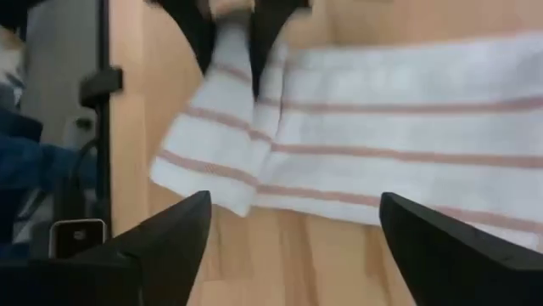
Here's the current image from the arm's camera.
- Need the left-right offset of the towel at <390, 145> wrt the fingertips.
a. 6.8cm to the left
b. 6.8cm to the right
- b.
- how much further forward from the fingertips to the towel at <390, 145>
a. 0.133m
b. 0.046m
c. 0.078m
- c.
